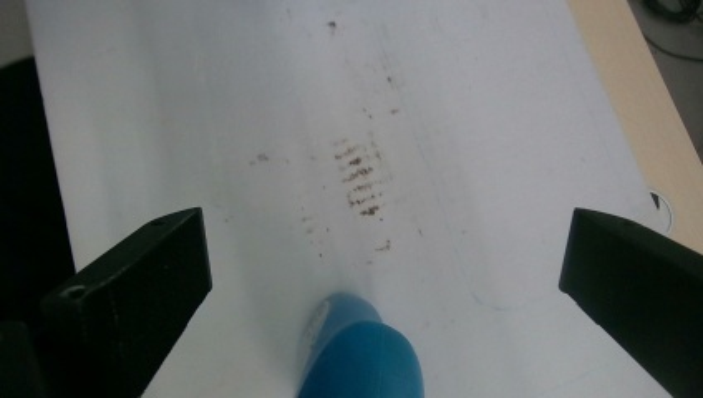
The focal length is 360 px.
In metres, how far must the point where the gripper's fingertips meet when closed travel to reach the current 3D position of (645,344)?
0.069

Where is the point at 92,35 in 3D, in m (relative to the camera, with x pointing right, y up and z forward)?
(-0.229, 0.144, 0.316)

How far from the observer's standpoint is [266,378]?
0.281 meters

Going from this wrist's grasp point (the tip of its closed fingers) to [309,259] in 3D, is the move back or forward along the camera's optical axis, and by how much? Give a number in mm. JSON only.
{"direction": "forward", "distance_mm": 188}

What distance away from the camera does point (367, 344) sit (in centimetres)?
14.7

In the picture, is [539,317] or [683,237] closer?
[539,317]

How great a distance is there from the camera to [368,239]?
0.308 meters

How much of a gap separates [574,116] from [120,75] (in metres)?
0.420

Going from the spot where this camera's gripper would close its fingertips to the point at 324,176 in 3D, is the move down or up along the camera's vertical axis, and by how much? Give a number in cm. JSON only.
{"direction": "up", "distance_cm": 2.5}

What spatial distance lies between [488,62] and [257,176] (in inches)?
9.63

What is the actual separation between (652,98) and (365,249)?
1.133 ft

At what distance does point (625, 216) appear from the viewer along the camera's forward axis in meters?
0.338

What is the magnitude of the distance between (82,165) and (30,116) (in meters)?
0.175

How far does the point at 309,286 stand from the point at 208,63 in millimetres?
216

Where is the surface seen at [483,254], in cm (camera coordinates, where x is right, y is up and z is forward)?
(11.6, -4.9, 31.5)

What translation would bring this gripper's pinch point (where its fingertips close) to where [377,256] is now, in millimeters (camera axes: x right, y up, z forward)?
(13, -42, 193)

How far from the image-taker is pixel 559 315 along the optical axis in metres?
0.311

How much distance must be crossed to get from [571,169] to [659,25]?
4.075 feet

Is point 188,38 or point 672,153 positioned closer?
point 188,38

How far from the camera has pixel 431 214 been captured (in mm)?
317

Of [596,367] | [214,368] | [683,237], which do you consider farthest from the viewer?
[683,237]

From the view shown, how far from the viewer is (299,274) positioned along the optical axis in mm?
297

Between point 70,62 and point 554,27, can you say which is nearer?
point 70,62

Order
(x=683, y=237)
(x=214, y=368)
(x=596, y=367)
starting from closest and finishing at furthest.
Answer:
(x=214, y=368)
(x=596, y=367)
(x=683, y=237)

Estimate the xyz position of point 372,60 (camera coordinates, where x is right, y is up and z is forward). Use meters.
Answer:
(0.020, 0.129, 0.337)

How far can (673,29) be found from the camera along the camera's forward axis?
45.31 inches

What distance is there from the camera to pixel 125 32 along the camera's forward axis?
12.57 inches
